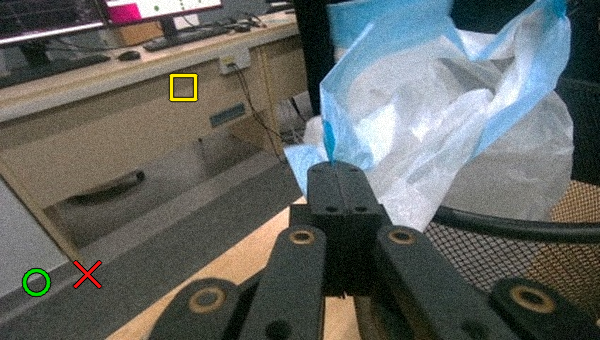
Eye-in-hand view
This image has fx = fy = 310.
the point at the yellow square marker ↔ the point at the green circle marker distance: 1.04 m.
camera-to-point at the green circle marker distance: 1.29 m.
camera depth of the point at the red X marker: 1.29 m.
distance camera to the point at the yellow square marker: 1.40 m.
